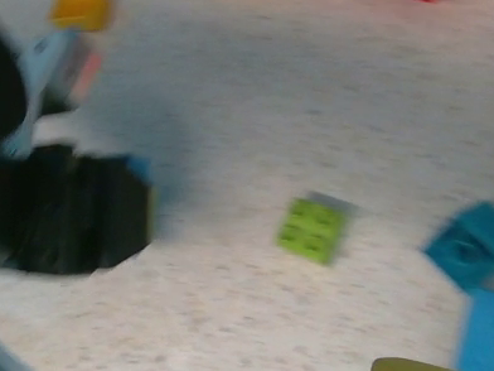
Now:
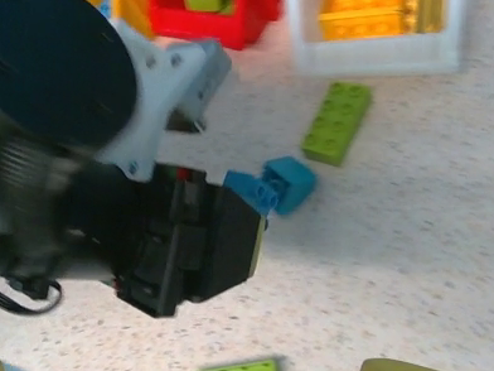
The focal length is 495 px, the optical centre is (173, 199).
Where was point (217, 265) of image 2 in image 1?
moved
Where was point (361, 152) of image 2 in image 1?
out of view
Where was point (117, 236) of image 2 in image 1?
moved
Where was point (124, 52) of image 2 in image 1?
moved
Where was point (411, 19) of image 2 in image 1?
out of view
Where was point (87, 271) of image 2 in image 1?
moved
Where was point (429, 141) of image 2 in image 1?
out of view
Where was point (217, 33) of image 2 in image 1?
out of view
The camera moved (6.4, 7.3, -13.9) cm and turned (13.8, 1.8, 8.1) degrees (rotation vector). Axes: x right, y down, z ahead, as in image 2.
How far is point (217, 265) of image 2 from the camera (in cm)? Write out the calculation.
Match in image 1: it moved, so can't triangulate
Depth ≈ 24.3 cm
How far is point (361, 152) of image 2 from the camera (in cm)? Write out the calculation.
Match in image 1: out of view, so can't triangulate
Depth ≈ 38.1 cm
